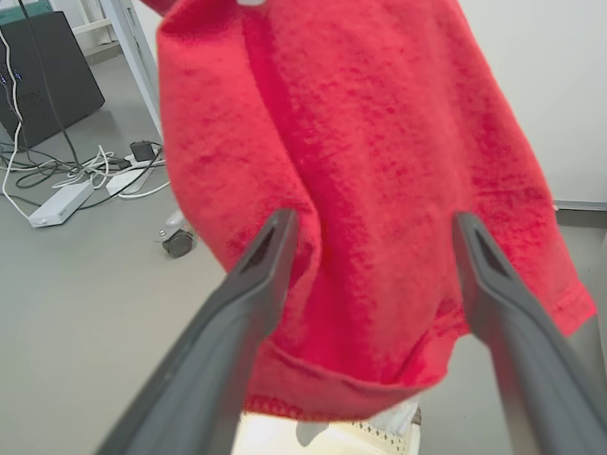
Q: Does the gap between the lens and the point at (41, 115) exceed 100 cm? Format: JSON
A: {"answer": true}
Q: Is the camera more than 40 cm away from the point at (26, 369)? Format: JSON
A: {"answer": true}
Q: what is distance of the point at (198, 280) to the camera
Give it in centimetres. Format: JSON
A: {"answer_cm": 90.3}
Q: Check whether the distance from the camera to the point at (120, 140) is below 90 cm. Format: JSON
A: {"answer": false}
